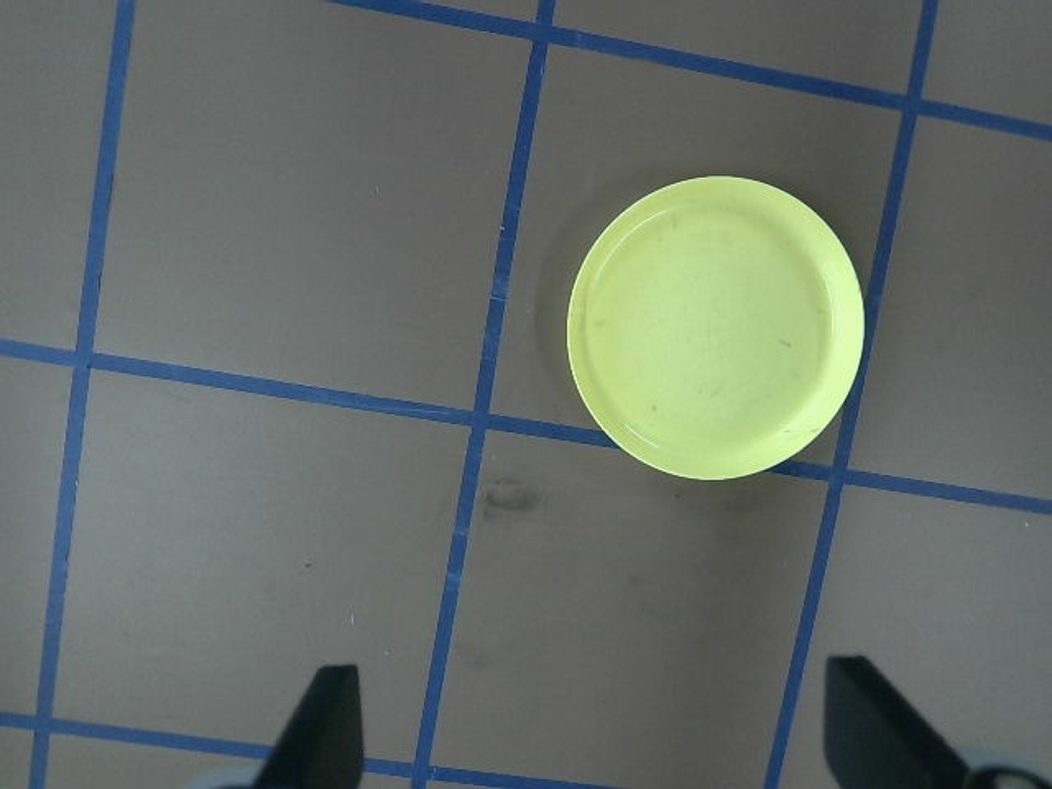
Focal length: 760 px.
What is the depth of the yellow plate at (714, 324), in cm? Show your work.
Physical size ≈ 18.3 cm
Opposite edges: (608, 434), (822, 220)
Apparent size = √((822 − 608)² + (434 − 220)²) = 303 px
Depth = focal length × physical size / apparent size = 760 × 18.3 / 303 = 45.9 cm
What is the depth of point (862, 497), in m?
0.499
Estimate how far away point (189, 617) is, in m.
0.482
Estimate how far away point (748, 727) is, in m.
0.513
